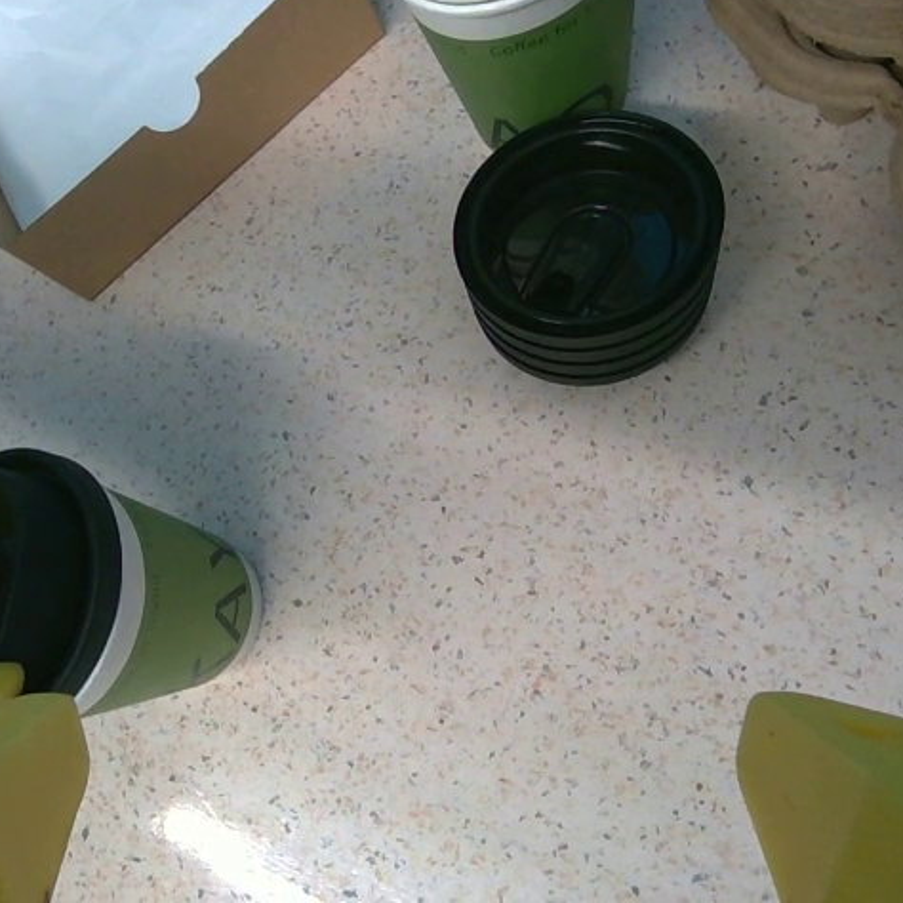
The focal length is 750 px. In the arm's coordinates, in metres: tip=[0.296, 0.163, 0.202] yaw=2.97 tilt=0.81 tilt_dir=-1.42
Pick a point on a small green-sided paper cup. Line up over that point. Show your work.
Small green-sided paper cup: at (534, 56)
Going straight down, the gripper lands at: (578, 700)
Offset right in the image ≈ 0.011 m (measured in the arm's xy plane; from this camera angle, the point appears left of the landing spot)
Offset up in the image ≈ 0.205 m
Image right, in the arm's axes = (cos(yaw), sin(yaw)) = (cos(2.97), sin(2.97)) = (-0.985, 0.171)
Image up, in the arm's axes = (-sin(yaw), cos(yaw)) = (-0.171, -0.985)
Move = offset right × image right + offset up × image up = 0.011 × (-0.985, 0.171) + 0.205 × (-0.171, -0.985) = (-0.046, -0.200) m
New position = tip + move = (0.296, 0.163) + (-0.046, -0.200) = (0.250, -0.037) m
Distance to move = √((-0.046)² + (-0.200)²) = 0.205 m
Lined up already (within 0.02 m)? 0.205 ≥ 0.02, so no
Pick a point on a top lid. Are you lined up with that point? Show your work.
Top lid: at (589, 225)
Going straight down, the gripper lands at: (578, 700)
Offset right in the image ≈ 0.021 m
Offset up in the image ≈ 0.164 m
Image right, in the arm's axes = (cos(yaw), sin(yaw)) = (cos(2.97), sin(2.97)) = (-0.985, 0.171)
Image up, in the arm's axes = (-sin(yaw), cos(yaw)) = (-0.171, -0.985)
Move = offset right × image right + offset up × image up = 0.021 × (-0.985, 0.171) + 0.164 × (-0.171, -0.985) = (-0.049, -0.158) m
New position = tip + move = (0.296, 0.163) + (-0.049, -0.158) = (0.247, 0.005) m
Distance to move = √((-0.049)² + (-0.158)²) = 0.165 m
Lined up (within 0.02 m)? 0.165 ≥ 0.02, so no
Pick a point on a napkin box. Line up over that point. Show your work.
Napkin box: at (313, 31)
Going straight down, the gripper lands at: (578, 700)
Offset right in the image ≈ -0.094 m
Offset up in the image ≈ 0.299 m
Image right, in the arm's axes = (cos(yaw), sin(yaw)) = (cos(2.97), sin(2.97)) = (-0.985, 0.171)
Image up, in the arm's axes = (-sin(yaw), cos(yaw)) = (-0.171, -0.985)
Move = offset right × image right + offset up × image up = -0.094 × (-0.985, 0.171) + 0.299 × (-0.171, -0.985) = (0.041, -0.311) m
New position = tip + move = (0.296, 0.163) + (0.041, -0.311) = (0.337, -0.148) m
Distance to move = √(0.041² + (-0.311)²) = 0.314 m
Lined up already (within 0.02 m)? 0.314 ≥ 0.02, so no
